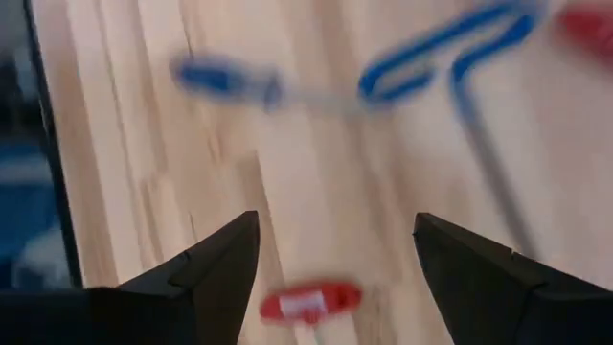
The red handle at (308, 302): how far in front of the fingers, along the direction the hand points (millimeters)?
approximately 72 millimeters

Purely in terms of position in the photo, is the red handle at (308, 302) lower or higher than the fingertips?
lower

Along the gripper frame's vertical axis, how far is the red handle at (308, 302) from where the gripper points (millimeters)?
100 millimeters down

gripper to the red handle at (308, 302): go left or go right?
left

